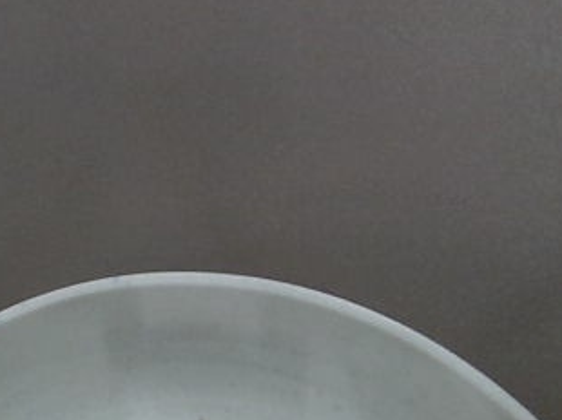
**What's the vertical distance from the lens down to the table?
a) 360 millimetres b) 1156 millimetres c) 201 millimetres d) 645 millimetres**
c

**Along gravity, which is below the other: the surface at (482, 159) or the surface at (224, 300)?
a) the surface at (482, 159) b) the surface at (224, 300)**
a

